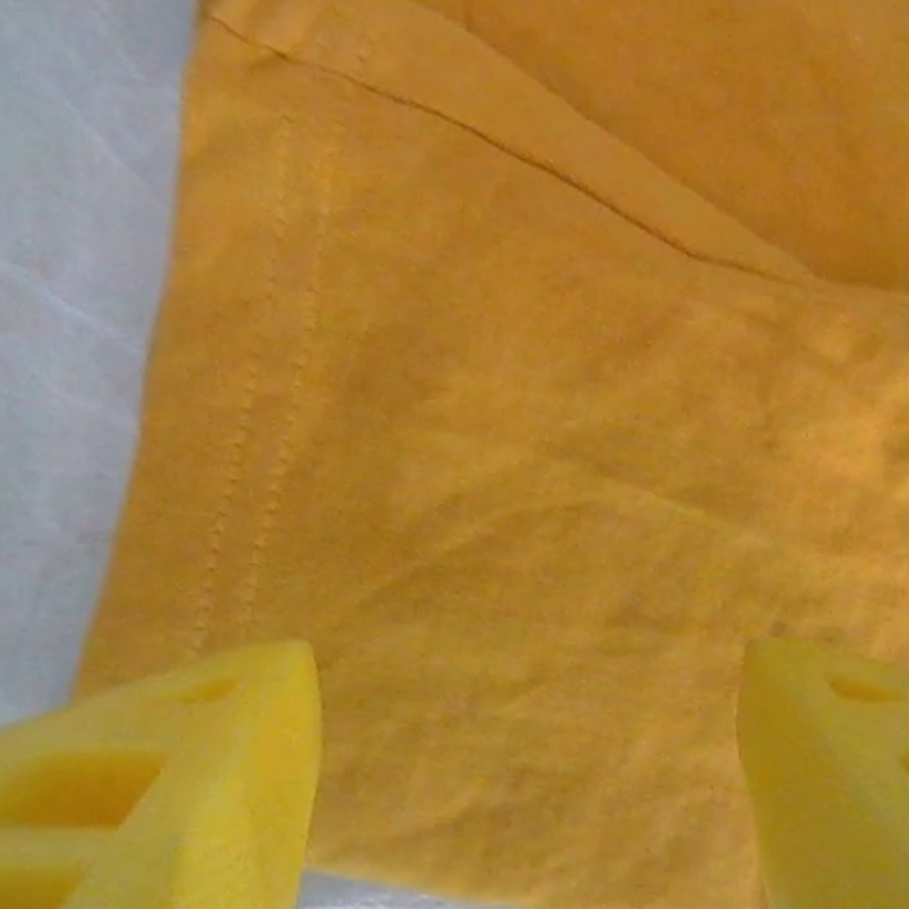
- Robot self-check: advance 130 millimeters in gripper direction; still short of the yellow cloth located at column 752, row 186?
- No.
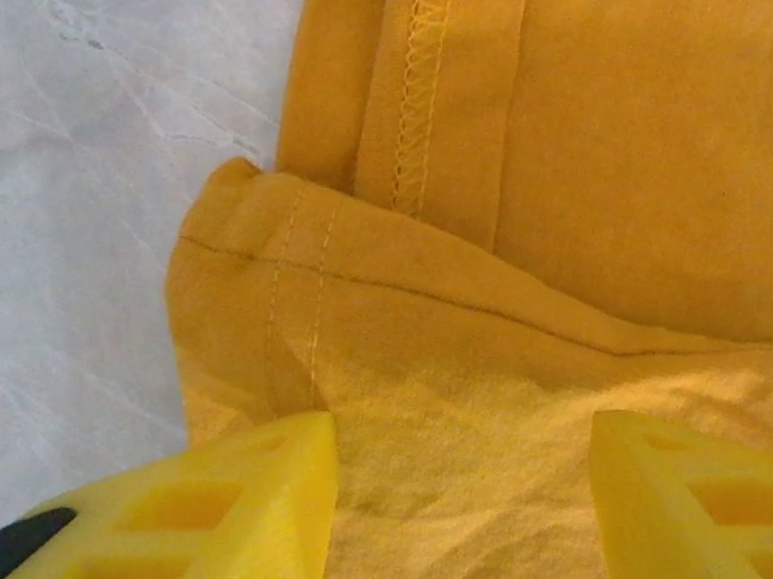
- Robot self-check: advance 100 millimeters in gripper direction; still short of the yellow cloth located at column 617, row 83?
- No.
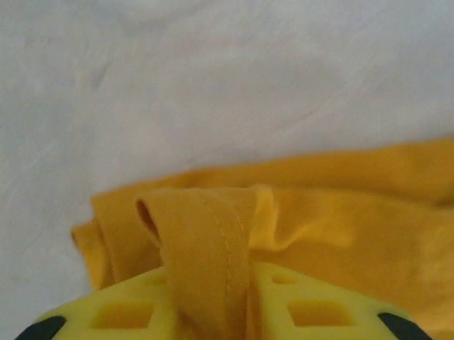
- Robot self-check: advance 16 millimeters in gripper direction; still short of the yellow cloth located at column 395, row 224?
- Yes.
